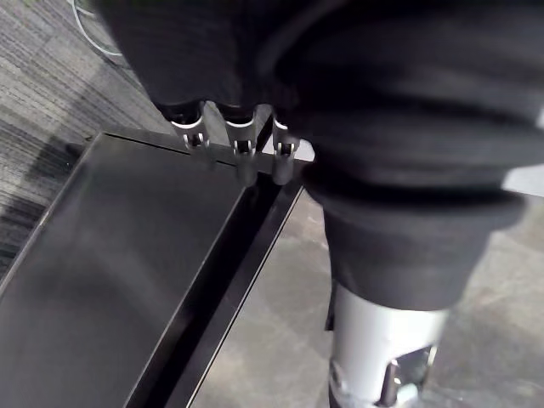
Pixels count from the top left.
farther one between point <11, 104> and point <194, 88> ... Point <11, 104>
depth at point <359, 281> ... 6.6 cm
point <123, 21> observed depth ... 6.4 cm
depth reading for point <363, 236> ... 6.1 cm
